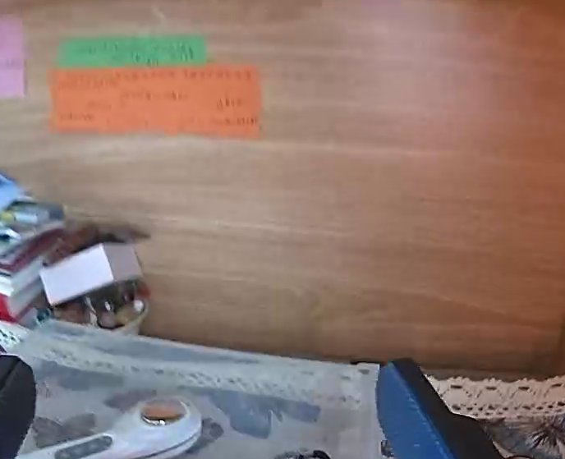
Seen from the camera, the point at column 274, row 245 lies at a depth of 18.5 inches.
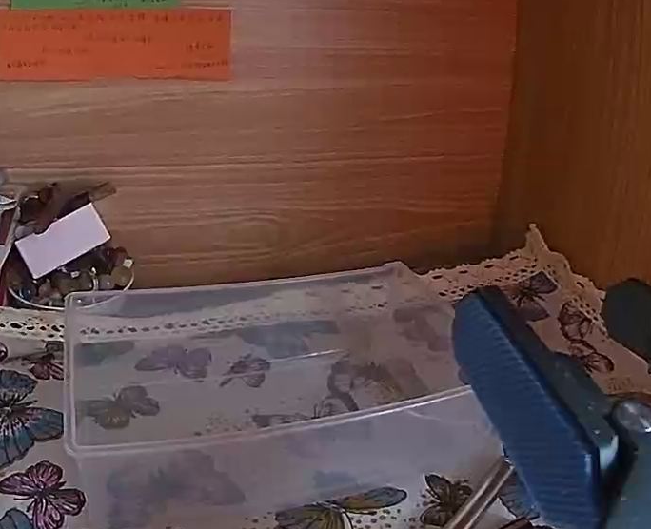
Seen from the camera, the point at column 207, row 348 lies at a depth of 18.3 inches.
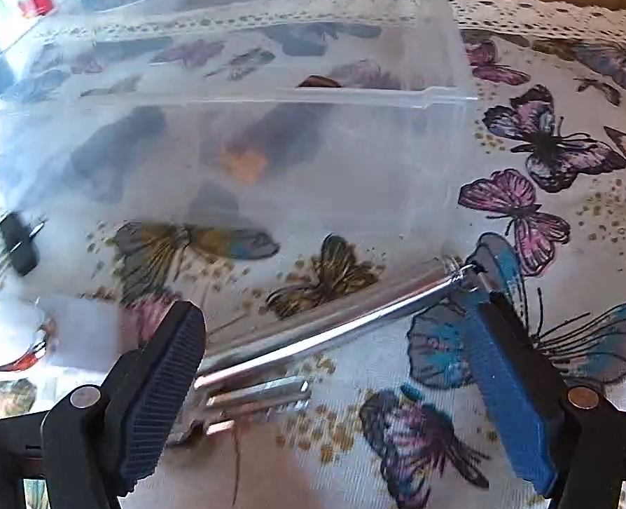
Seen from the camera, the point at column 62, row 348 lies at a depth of 5.0 inches.
